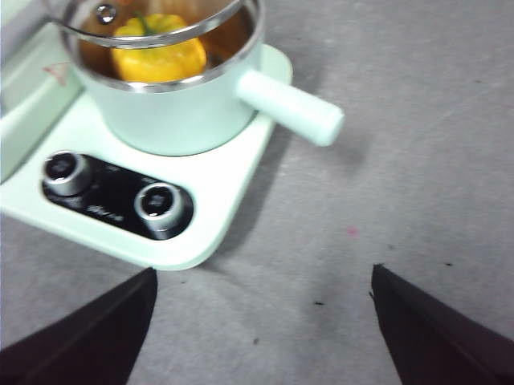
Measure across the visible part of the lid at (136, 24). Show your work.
Physical size ≈ 11.8 cm
Edges: (57, 24), (220, 24)
Size in pixels = 220 - 57 = 163 px
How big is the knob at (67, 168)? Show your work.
Physical size ≈ 3.7 cm
Edges: (67, 151), (67, 196)
Size in pixels = 196 - 151 = 45 px
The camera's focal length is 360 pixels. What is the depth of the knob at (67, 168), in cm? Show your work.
Depth = focal length × physical size / size in pixels = 360 × 3.7 / 45 = 29.6 cm
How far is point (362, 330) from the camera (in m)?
0.306
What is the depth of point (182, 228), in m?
0.285
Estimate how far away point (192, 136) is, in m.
0.302
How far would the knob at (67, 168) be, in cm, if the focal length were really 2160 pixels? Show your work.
Depth = focal length × physical size / size in pixels = 2160 × 3.7 / 45 = 177.6 cm
